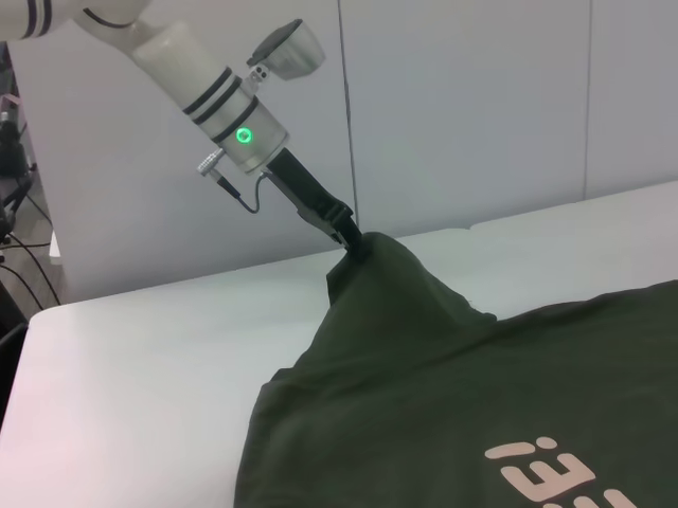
Query: does pixel (70, 249) sit further than 10 inches away from the lens
(yes/no)
Result: Yes.
Query: pixel (479, 482) vs pixel (173, 243), which is further away
Result: pixel (173, 243)
Query: Can you tell how far pixel (113, 432) is from the camera? Measure in inches.
Result: 21.3
Query: Pixel (63, 310) closer than 49 inches to the lens? (yes/no)
Result: Yes.
Query: Pixel (611, 474) or pixel (580, 125), farther from camera?
Result: pixel (580, 125)
Query: Please determine how far apart pixel (113, 432) and pixel (580, 125) are. Measure in inches.
Result: 31.7
